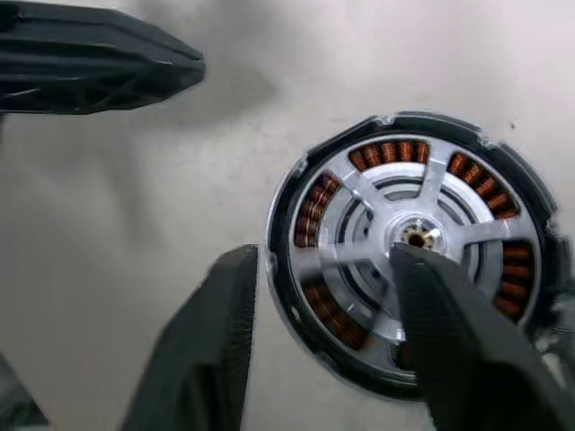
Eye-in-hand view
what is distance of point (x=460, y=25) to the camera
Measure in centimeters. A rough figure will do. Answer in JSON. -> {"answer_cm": 16}
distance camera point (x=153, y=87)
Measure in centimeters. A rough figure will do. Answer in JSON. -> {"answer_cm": 12}
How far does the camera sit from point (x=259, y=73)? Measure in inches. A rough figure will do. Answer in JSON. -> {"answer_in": 6}
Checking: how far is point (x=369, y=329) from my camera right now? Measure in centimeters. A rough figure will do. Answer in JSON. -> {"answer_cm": 12}
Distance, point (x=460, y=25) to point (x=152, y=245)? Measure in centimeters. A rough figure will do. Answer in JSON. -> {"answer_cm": 17}
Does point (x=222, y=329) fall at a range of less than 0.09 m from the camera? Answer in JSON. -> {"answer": true}
